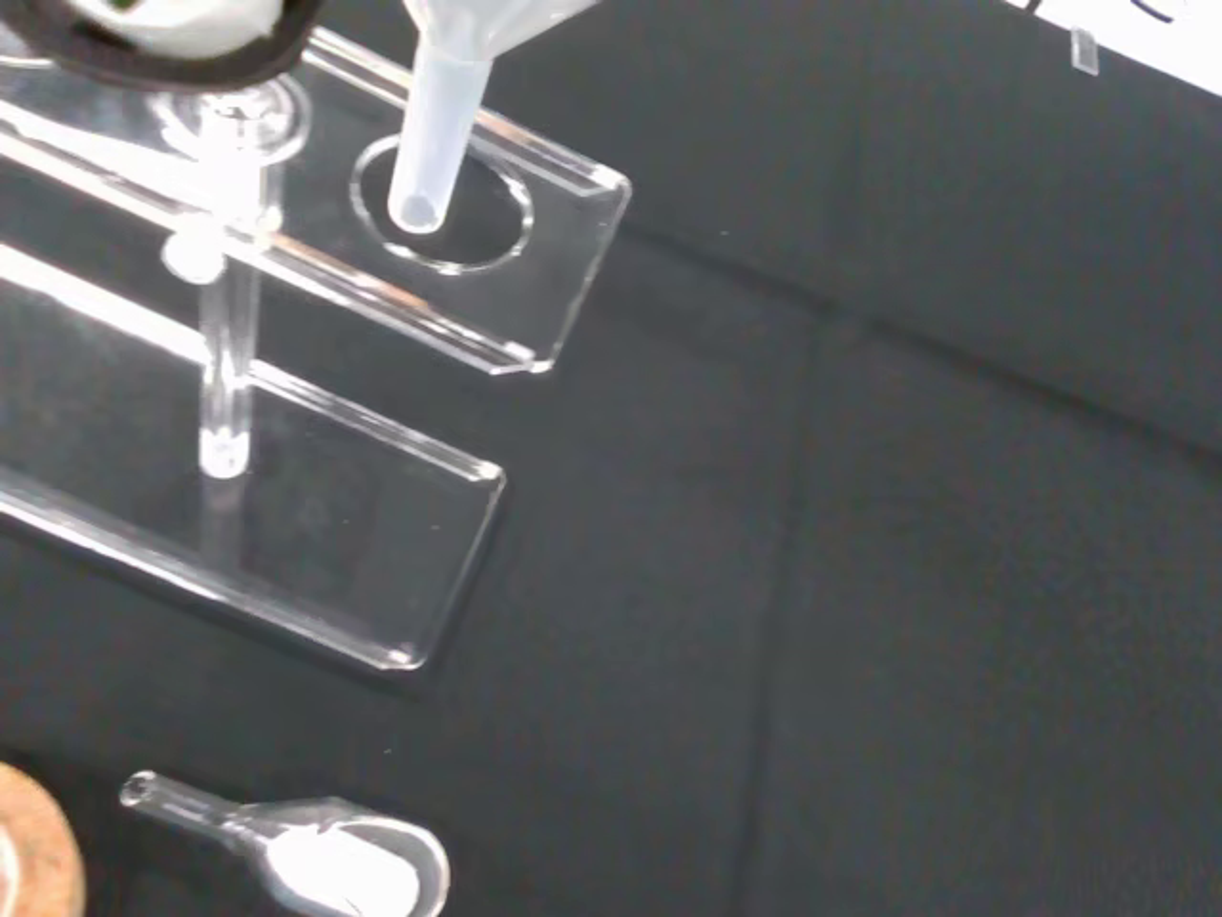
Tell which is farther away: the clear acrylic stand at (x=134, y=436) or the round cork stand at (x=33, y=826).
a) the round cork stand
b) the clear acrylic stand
b
